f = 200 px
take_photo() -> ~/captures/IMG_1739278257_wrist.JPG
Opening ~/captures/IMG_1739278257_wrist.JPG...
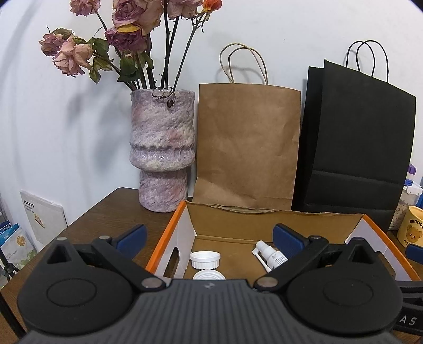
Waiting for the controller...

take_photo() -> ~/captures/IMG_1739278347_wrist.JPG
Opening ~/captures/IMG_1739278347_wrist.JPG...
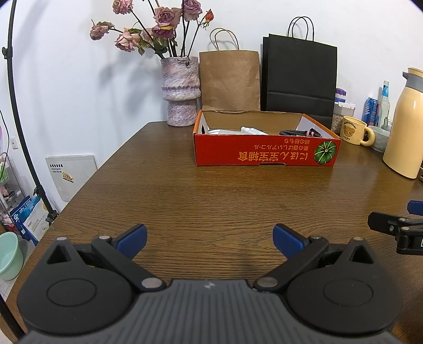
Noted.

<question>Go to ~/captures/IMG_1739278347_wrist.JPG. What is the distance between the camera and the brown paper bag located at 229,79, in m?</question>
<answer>0.619</answer>
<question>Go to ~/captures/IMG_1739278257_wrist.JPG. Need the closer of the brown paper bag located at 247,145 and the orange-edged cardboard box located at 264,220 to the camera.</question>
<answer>orange-edged cardboard box</answer>
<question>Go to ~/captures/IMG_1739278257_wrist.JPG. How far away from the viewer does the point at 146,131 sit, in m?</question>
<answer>0.331</answer>
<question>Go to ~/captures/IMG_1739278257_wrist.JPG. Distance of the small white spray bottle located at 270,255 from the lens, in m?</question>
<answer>0.262</answer>
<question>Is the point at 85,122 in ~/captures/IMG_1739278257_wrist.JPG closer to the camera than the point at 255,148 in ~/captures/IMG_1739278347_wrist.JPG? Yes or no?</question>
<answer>No.</answer>
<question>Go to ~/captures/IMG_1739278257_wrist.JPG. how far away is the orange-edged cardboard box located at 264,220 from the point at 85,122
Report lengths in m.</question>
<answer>0.551</answer>
